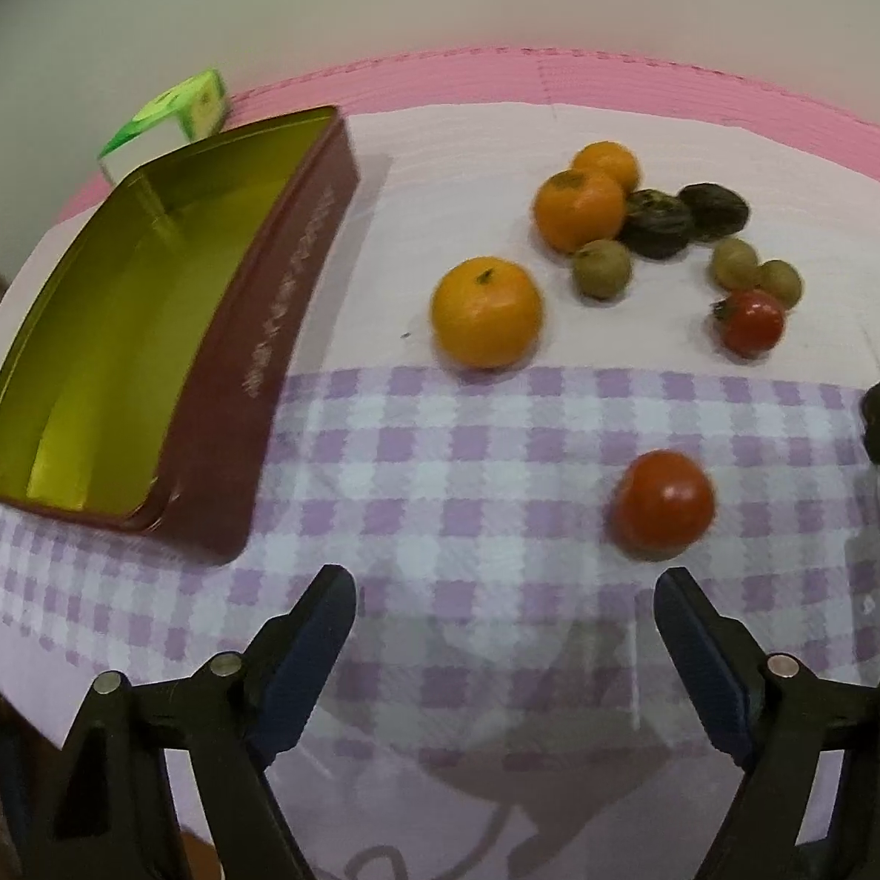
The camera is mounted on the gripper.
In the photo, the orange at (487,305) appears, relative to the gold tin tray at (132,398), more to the right.
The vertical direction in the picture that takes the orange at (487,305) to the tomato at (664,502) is down.
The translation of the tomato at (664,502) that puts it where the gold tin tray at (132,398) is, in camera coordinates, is 227 mm to the left, 39 mm up and 46 mm forward.
